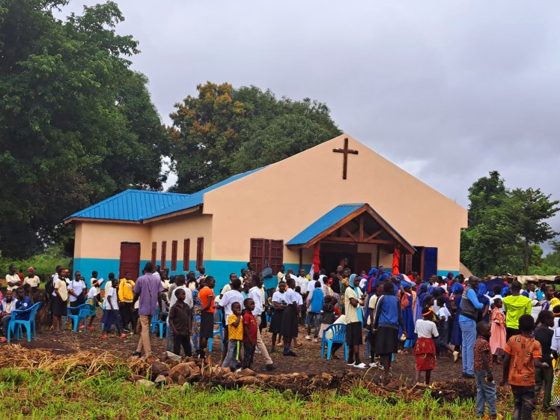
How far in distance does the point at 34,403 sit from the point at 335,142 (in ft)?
62.6

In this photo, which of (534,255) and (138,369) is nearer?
(138,369)

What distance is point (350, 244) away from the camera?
26891 millimetres

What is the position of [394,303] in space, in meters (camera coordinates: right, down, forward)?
(1.93, 1.58, 12.29)

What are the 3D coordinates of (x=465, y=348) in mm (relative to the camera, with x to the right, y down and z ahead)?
(3287, 2457, 12914)

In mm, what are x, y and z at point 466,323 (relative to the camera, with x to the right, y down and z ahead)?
(3300, 2019, 12914)

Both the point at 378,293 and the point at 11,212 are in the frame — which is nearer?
the point at 378,293

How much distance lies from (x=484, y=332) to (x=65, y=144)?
72.8 ft

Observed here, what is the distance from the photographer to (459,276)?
17422 mm

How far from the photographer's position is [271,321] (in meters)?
15.9

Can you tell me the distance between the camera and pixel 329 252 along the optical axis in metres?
27.0

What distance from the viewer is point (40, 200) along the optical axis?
107 ft

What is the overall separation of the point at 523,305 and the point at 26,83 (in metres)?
20.2

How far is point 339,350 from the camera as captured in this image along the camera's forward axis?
16.7 m

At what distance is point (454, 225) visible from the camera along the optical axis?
93.8 feet

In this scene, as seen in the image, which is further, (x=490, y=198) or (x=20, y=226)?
(x=490, y=198)

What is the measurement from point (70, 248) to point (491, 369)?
112 feet

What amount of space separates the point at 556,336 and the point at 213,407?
187 inches

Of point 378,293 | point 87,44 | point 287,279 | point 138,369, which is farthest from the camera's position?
point 87,44

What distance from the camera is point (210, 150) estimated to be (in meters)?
48.7

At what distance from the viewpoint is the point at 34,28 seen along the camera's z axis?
28.0m

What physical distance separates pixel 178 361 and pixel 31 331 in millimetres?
6235

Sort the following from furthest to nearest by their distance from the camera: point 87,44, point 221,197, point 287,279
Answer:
point 87,44 → point 221,197 → point 287,279
